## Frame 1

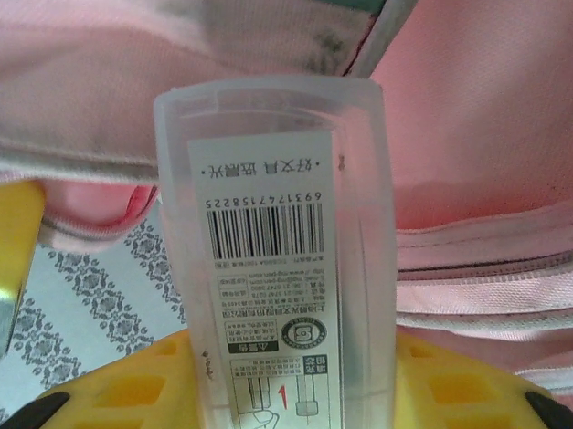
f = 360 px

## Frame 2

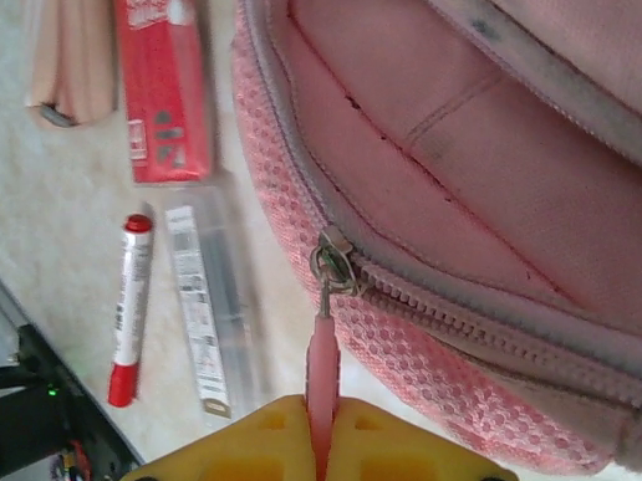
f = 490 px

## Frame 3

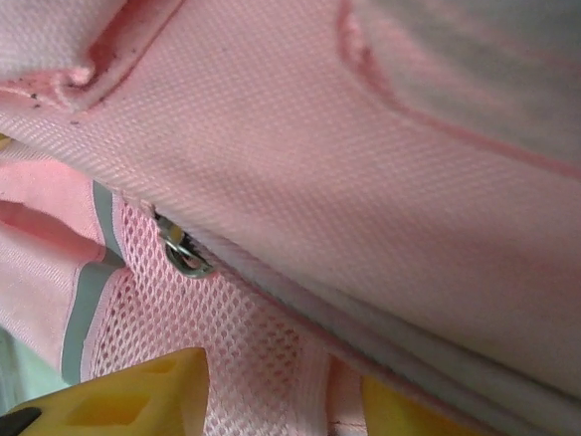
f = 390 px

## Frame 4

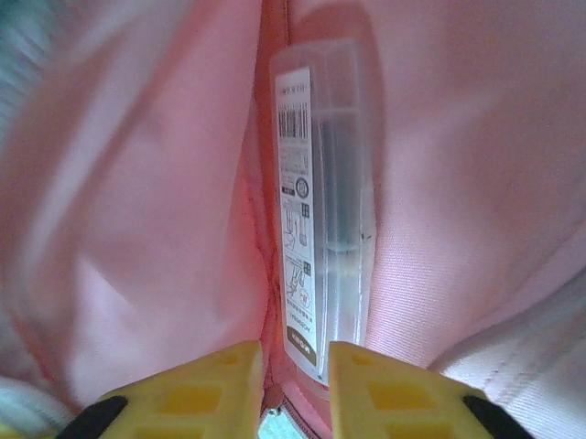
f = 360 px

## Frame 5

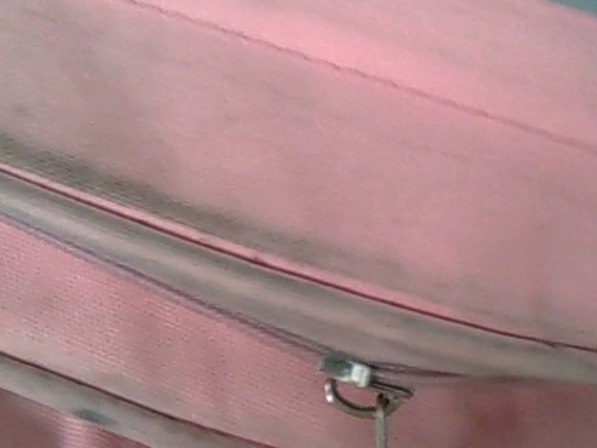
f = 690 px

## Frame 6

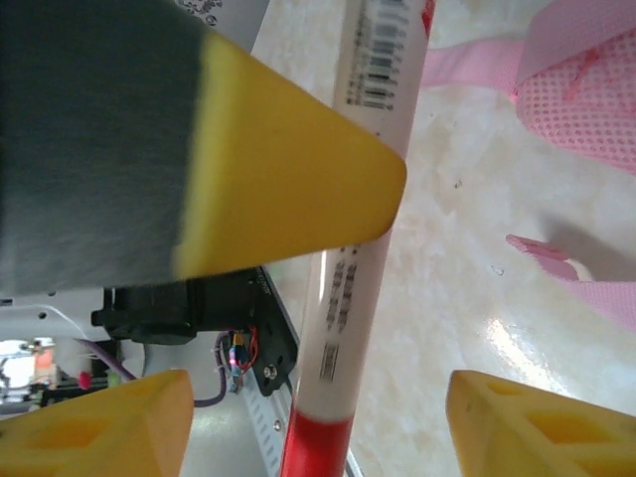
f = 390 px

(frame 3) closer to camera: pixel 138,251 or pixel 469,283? Pixel 469,283
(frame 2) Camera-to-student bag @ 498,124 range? 5.0 inches
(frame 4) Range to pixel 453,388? 2.6 inches
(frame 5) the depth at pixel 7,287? 4.4 inches
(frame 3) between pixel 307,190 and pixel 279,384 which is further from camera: Pixel 279,384
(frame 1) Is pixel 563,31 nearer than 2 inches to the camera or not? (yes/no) No
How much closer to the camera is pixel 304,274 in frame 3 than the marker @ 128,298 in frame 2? 9.3 inches
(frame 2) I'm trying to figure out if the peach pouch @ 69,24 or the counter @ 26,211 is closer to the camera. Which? The peach pouch
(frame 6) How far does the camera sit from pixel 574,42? 6.5 inches
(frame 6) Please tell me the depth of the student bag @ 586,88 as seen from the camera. 6.5 inches
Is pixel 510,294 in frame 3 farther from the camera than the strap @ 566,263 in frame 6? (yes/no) No
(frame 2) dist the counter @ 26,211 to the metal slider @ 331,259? 16.7 inches
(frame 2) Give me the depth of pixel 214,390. 9.9 inches
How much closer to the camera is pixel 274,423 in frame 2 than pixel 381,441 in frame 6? 7.3 inches
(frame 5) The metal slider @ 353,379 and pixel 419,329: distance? 0.5 inches
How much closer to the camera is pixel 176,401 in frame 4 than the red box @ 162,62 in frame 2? 7.4 inches
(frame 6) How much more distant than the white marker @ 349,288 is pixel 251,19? 17.9 inches
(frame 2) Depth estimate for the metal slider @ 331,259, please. 4.3 inches
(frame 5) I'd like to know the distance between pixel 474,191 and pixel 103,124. 2.1 inches
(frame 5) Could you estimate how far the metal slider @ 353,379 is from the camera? 3.7 inches
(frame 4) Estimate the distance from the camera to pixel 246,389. 2.6 inches
